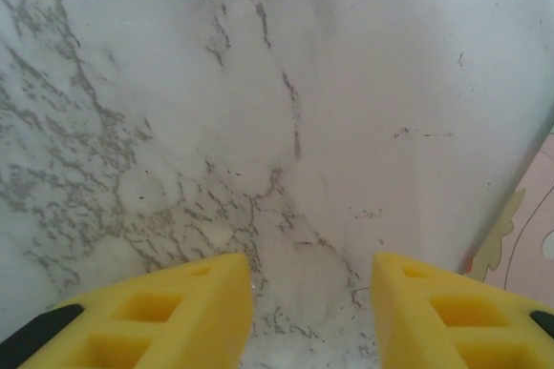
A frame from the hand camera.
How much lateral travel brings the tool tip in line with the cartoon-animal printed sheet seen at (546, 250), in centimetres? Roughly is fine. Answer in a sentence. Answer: The sideways correction needed to align the end effector with the cartoon-animal printed sheet seen at (546, 250) is 8 centimetres to the right.
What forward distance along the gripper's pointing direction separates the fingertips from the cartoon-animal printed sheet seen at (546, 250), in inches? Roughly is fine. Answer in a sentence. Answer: Moving straight along its axis, the tool tip reaches the level of the cartoon-animal printed sheet seen at (546, 250) after 1 inch.
